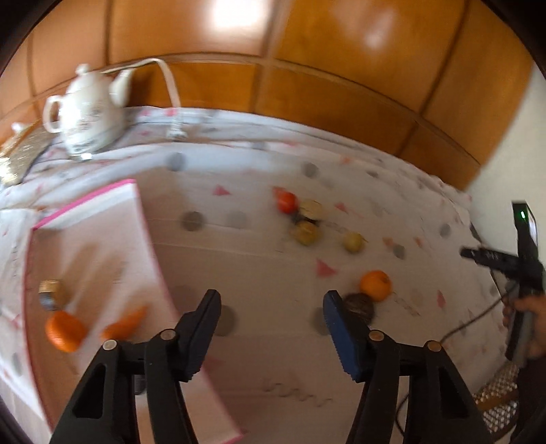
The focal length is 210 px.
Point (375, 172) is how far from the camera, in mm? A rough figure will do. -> 374 mm
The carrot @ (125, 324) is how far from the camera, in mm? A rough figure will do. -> 139 mm
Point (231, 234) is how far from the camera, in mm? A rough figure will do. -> 242 mm
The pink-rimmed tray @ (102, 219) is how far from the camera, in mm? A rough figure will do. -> 207 mm
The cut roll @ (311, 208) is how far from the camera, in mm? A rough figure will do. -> 266 mm
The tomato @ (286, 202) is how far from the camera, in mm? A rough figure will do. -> 269 mm
